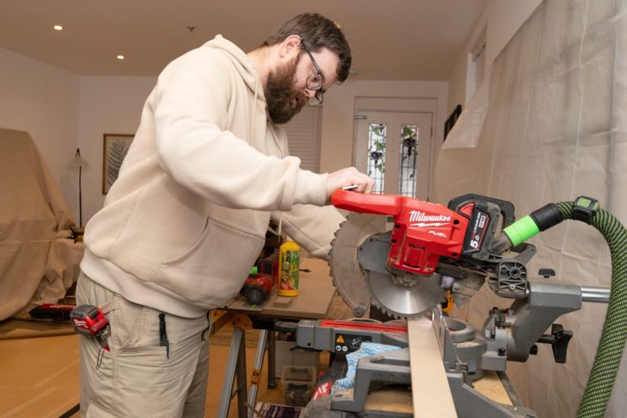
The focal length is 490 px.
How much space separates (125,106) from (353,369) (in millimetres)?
6190

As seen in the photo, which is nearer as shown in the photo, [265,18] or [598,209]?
[598,209]

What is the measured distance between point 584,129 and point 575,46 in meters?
0.26

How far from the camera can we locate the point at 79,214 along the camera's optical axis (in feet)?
20.8

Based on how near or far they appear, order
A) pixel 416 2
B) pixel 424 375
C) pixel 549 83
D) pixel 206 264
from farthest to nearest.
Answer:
pixel 416 2, pixel 549 83, pixel 206 264, pixel 424 375

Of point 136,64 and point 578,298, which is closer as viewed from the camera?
point 578,298

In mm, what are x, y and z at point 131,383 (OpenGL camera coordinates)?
(-460, -441, -1235)

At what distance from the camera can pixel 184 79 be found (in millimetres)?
1012

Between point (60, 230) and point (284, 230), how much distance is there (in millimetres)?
3965

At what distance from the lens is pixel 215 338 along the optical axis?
151 inches

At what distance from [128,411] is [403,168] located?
5159 mm

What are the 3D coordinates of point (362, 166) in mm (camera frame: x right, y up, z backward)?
(618, 526, -6109)

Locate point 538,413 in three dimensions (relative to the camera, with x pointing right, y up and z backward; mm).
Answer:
(626, -569, -1357)

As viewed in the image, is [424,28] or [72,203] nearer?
[424,28]

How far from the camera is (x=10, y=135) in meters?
4.58

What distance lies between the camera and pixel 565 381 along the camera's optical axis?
1.22 meters

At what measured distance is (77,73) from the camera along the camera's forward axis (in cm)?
619

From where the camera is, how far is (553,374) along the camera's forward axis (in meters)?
1.30

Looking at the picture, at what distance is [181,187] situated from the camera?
1.18 m

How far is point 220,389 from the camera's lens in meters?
2.92

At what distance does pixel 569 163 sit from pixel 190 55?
1016 mm

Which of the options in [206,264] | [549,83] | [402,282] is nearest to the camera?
[402,282]

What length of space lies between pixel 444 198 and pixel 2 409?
262cm
